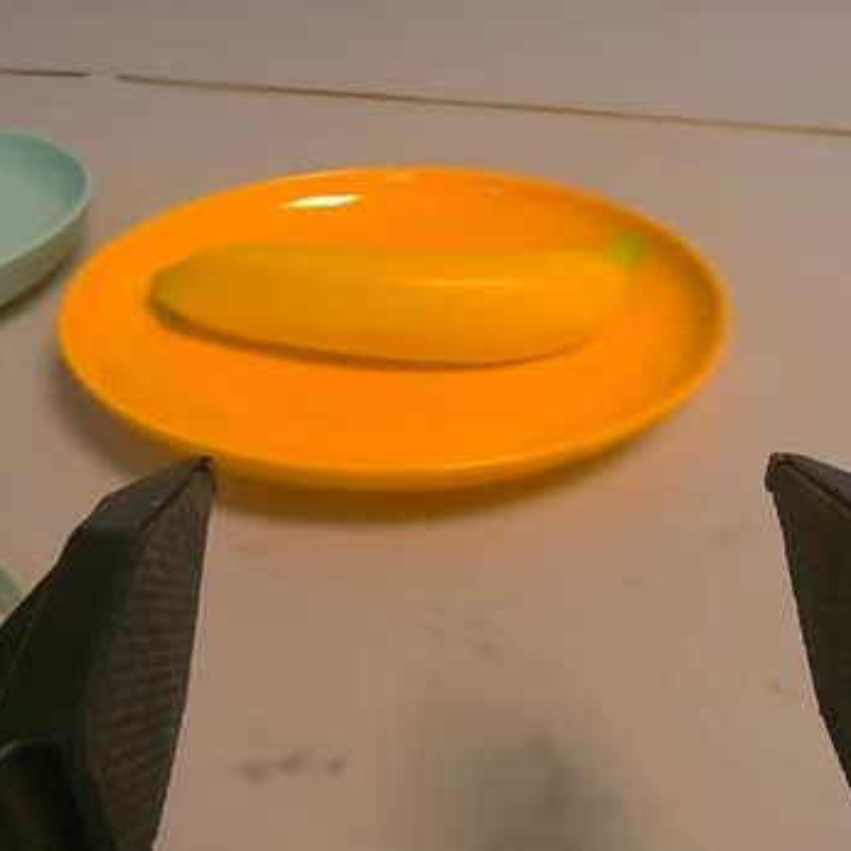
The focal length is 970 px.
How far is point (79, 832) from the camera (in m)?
0.083
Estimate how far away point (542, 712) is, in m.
0.188
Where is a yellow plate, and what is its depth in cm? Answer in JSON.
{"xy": [296, 419], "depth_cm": 25.6}
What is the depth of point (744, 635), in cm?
20.6
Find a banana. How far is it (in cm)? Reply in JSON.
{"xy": [340, 298], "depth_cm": 28.5}
